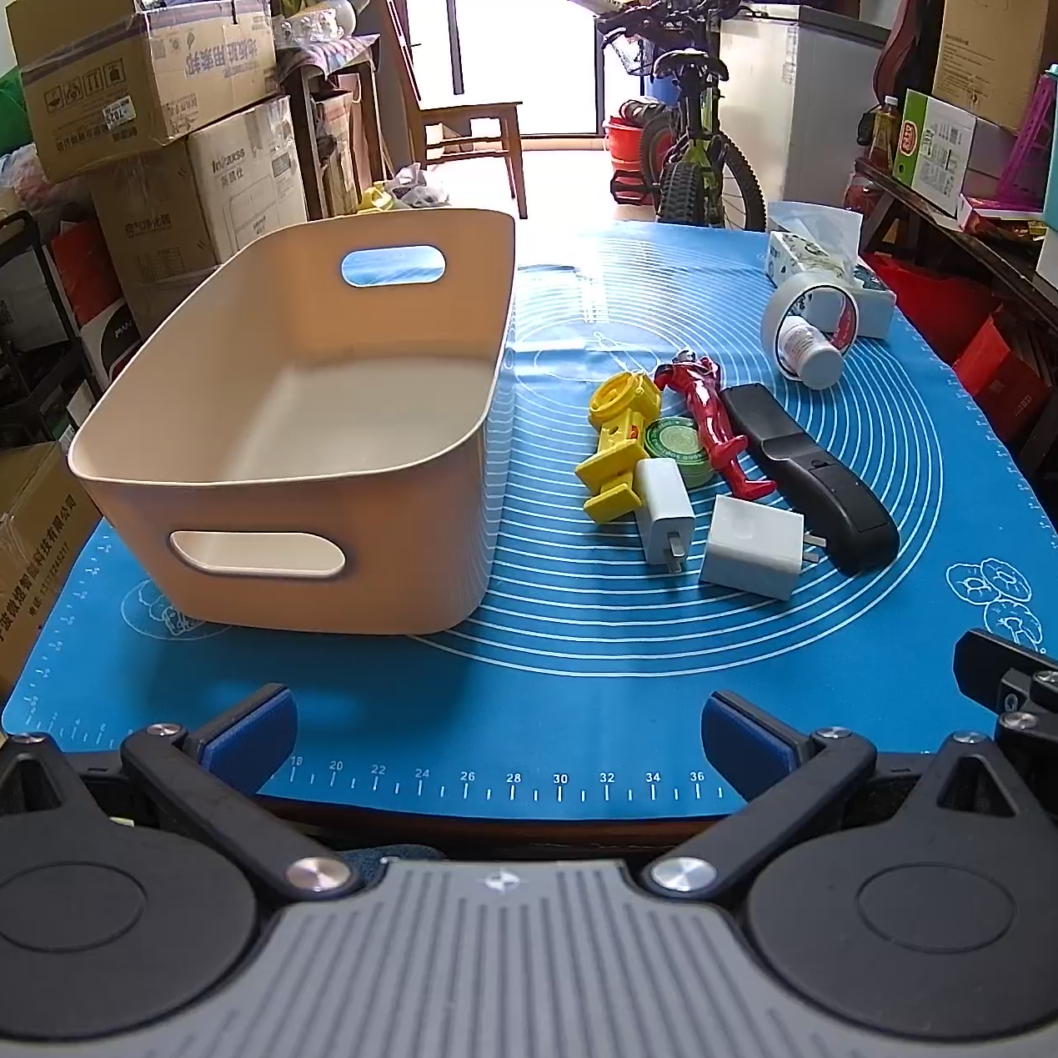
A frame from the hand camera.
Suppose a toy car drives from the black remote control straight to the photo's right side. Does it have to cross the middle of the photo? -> no
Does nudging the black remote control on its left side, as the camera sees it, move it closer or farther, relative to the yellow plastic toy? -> farther
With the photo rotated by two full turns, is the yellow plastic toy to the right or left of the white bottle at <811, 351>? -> left
